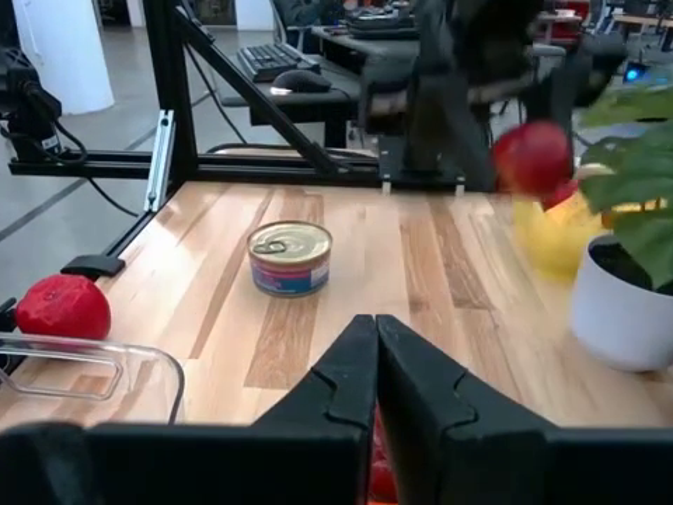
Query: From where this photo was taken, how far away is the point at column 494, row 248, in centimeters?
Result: It's 53.7cm away.
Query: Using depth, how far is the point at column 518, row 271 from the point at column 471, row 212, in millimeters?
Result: 149mm or so.
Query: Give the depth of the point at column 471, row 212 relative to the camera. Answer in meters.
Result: 0.624m or so.
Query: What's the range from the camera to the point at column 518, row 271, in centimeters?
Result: Roughly 49.5cm.
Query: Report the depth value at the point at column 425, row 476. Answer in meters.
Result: It's 0.067m away.
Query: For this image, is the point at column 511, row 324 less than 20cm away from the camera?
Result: No.
